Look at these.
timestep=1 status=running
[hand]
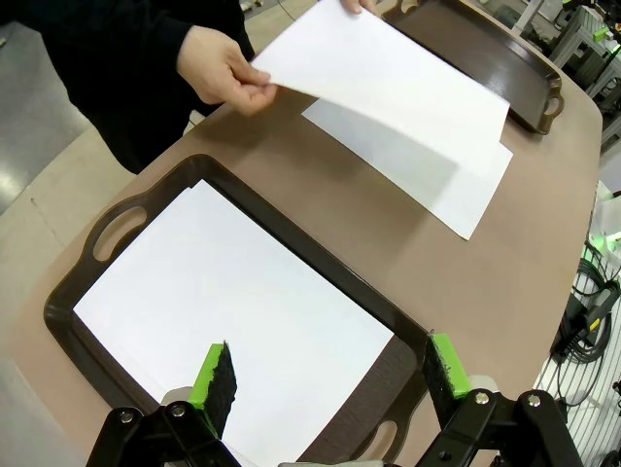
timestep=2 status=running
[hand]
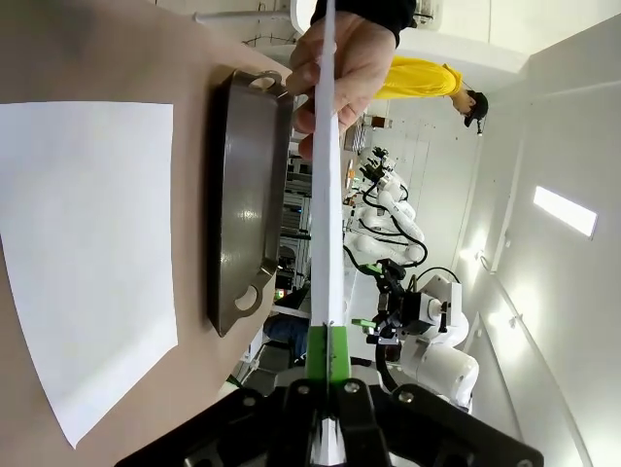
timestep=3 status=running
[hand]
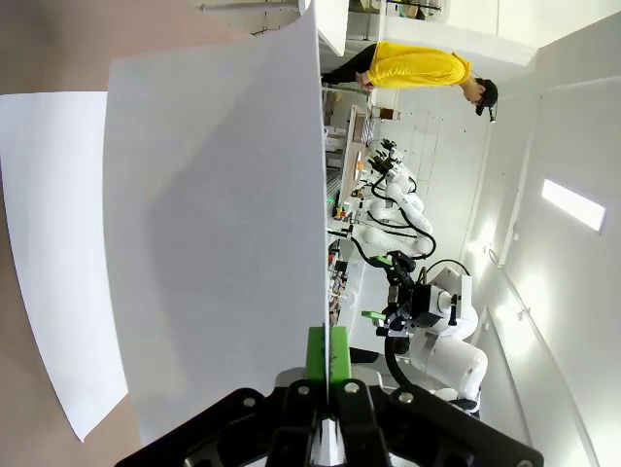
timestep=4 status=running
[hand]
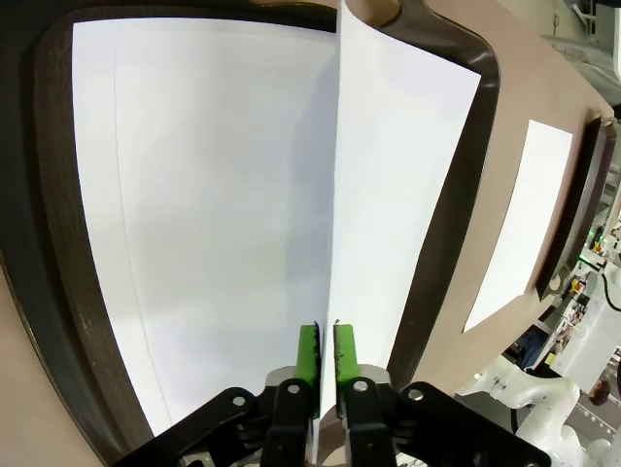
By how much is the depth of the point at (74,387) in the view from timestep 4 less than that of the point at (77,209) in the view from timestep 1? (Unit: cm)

121.3cm.

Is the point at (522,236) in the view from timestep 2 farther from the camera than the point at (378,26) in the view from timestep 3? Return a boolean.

False

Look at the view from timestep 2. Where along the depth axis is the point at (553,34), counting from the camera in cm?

286.9cm.

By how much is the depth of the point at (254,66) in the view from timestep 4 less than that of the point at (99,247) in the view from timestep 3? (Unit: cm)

11.3cm.

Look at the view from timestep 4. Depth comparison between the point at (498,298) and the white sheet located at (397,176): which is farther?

The point at (498,298).

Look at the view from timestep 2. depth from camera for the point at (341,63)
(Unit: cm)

22.7cm.

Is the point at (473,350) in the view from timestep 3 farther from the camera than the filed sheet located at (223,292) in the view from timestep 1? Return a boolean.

True

